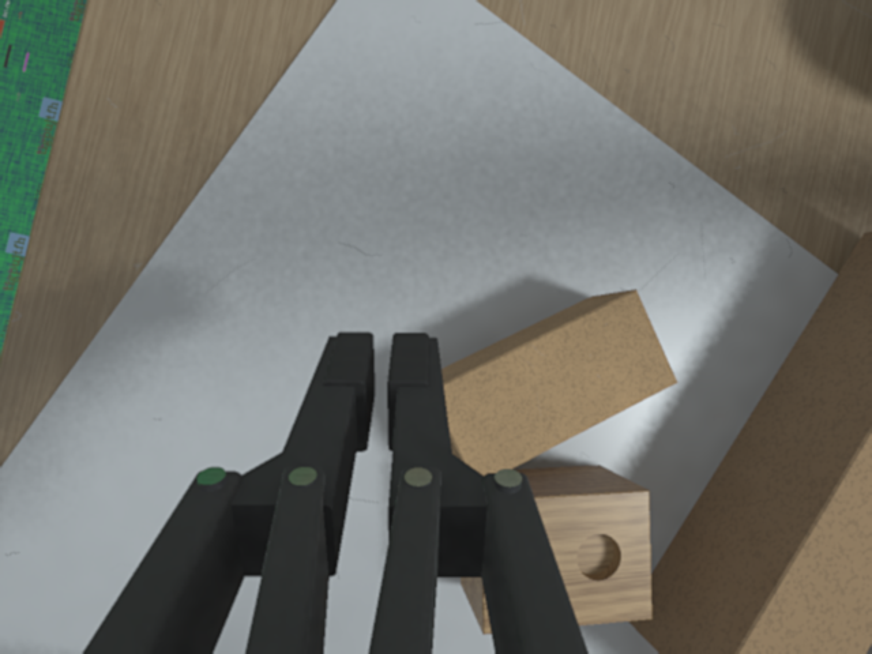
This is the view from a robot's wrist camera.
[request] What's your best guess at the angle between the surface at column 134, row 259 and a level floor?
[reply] 0°
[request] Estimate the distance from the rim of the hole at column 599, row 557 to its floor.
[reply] 0.6 centimeters
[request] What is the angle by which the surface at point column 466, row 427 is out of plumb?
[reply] 90°
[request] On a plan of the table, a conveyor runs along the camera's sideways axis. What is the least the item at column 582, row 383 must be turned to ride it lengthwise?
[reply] 25°
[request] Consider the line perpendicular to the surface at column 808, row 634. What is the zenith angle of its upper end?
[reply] 0°
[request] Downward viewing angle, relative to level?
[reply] 82°
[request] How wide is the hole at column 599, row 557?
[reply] 1.8 centimeters
